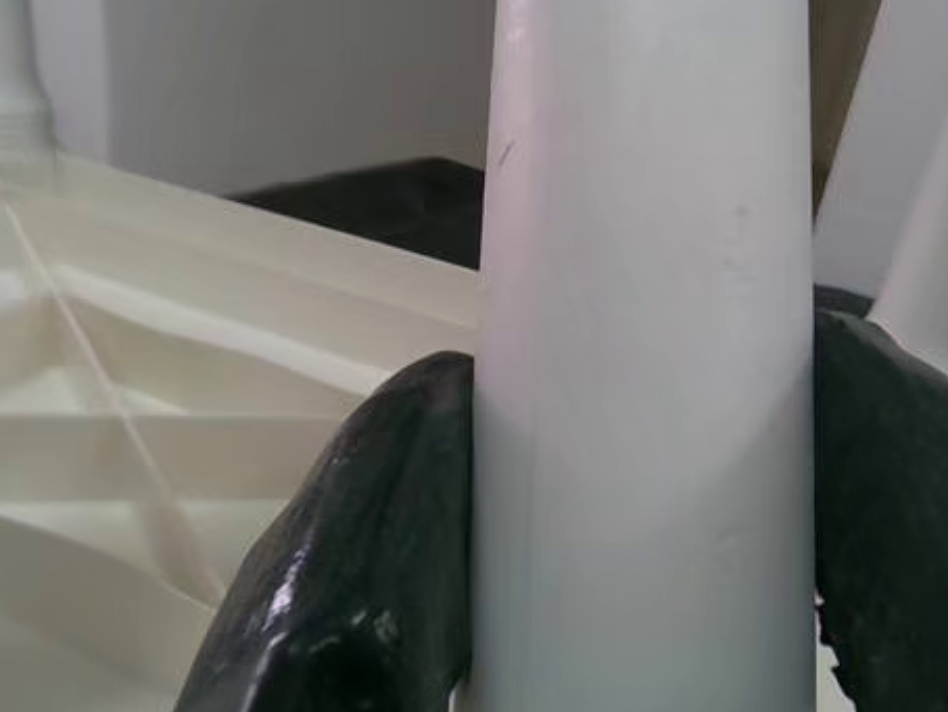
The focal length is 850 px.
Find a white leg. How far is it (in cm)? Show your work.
Location: (644, 523)
Edges: (485, 298), (809, 298)
Span in pixels = 809 - 485 = 324 px
True span ≈ 3.1 cm
Depth = focal length · true span / span in pixels = 850 · 3.1 / 324 = 8.1 cm
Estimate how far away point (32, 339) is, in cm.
29.3
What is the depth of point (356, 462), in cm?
7.0
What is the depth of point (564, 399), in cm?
7.7
